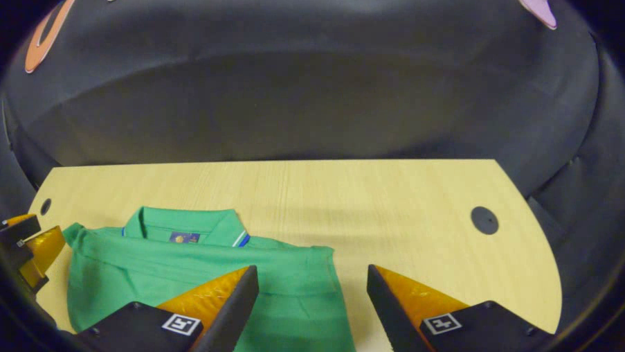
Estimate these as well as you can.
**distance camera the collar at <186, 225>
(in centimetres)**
23.2 centimetres

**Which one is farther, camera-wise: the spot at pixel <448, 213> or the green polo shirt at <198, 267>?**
the spot at pixel <448, 213>

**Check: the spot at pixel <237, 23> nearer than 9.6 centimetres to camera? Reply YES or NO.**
NO

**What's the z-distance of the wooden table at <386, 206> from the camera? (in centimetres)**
27.5 centimetres

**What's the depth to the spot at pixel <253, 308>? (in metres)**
0.166 metres

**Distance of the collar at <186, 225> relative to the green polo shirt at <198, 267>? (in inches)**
2.6 inches

